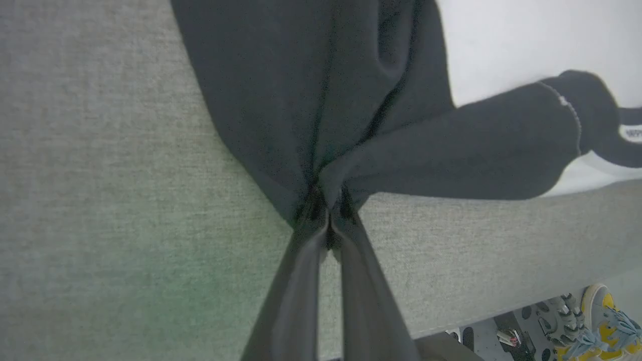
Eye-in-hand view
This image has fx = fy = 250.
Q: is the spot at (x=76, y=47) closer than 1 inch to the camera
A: No
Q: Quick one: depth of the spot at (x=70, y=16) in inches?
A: 3.2 inches
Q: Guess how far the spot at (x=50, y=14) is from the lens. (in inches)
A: 3.1 inches
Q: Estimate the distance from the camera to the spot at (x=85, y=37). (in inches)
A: 3.2 inches
